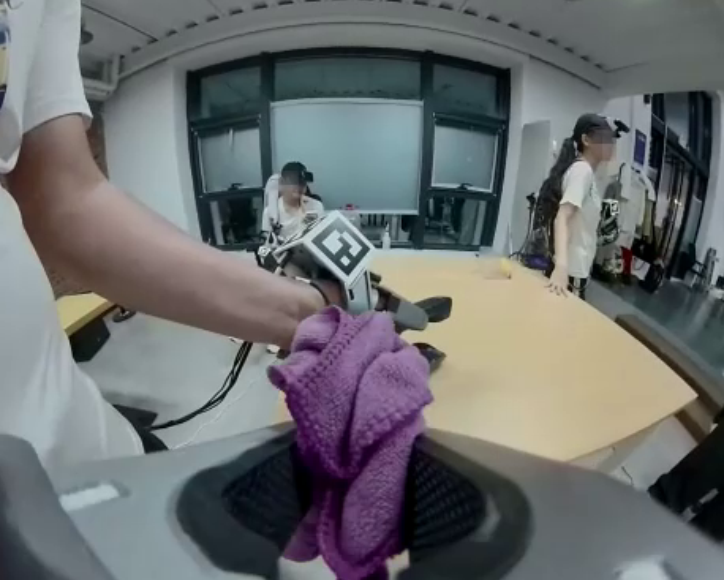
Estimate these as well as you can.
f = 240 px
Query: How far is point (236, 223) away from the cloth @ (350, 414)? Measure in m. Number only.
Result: 3.04
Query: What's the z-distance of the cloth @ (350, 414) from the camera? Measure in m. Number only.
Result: 0.08
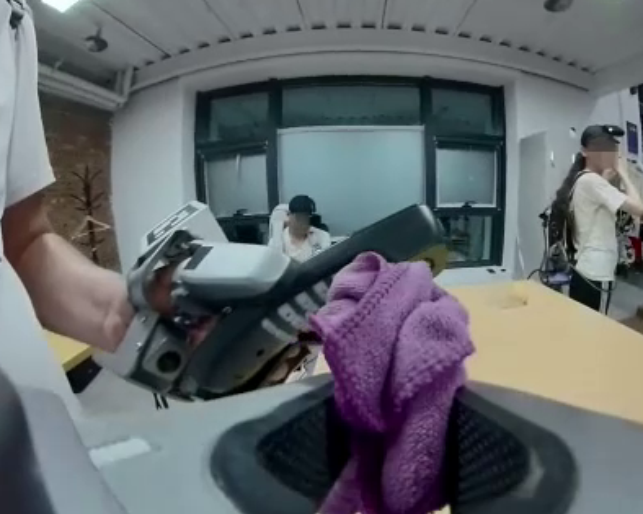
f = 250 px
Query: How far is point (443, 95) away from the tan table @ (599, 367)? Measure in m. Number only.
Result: 2.80
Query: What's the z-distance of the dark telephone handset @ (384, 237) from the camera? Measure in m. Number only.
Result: 0.13
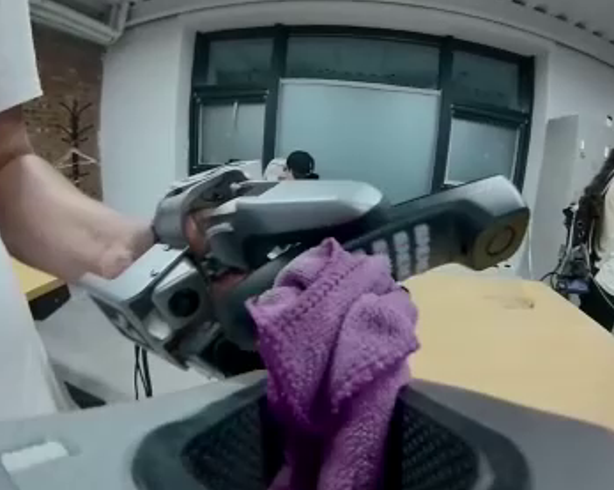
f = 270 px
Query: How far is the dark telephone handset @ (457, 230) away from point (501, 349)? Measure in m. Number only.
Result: 0.61
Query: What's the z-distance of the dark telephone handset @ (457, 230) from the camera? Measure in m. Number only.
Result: 0.13
